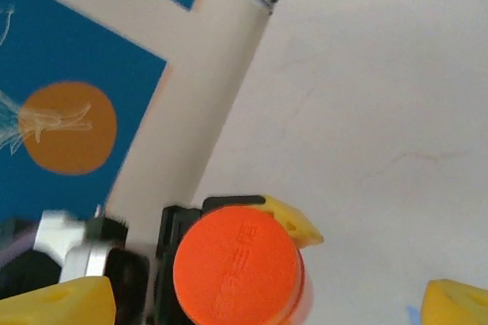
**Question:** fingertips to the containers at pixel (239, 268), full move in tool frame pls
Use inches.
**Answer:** 0.4 to the left, 1.2 down, 1.7 forward

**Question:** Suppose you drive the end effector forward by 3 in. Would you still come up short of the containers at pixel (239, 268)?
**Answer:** Nope

